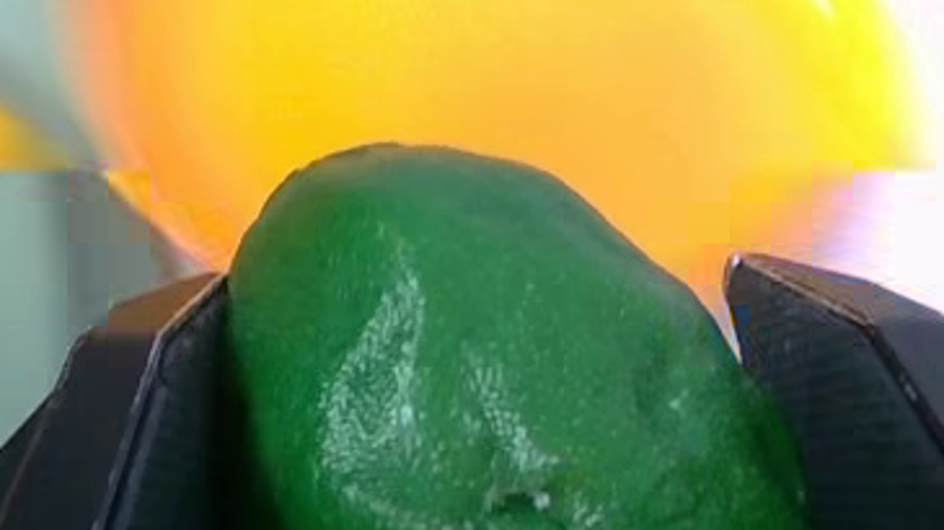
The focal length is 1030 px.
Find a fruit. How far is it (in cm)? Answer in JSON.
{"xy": [515, 505], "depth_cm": 7.0}
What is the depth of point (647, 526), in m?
0.07
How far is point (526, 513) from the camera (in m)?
0.07
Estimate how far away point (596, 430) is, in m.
0.07
